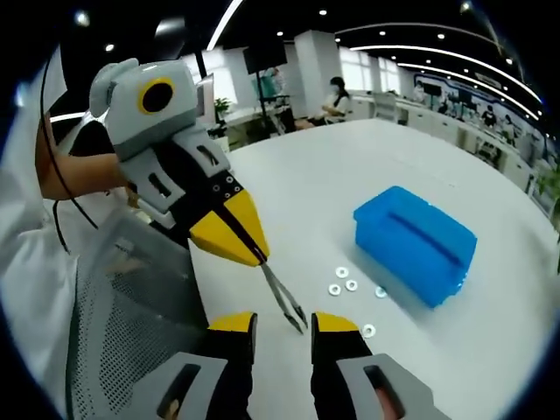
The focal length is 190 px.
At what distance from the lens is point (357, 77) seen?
369.1 cm

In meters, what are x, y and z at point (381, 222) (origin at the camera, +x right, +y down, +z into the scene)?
(0.162, -0.001, 0.274)

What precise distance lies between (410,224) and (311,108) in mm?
4239

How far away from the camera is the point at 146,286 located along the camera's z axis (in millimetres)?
175

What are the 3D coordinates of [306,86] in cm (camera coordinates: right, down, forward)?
(53.7, -303.6, 325.1)

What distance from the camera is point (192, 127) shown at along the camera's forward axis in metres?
0.129

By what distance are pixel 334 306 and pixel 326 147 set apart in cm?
51.9

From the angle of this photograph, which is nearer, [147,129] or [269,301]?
[147,129]

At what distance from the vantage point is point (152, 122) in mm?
89

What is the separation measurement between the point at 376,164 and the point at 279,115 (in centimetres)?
210.9

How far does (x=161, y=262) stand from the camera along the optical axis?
0.746 feet

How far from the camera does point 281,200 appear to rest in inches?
14.43

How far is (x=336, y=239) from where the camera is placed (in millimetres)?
270

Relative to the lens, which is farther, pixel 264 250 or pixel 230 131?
pixel 230 131

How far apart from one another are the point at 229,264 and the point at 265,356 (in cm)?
14.5

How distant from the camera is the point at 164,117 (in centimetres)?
9.5

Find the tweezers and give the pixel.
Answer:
(276,291)

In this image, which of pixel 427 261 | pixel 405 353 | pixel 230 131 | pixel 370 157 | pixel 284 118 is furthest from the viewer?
pixel 230 131
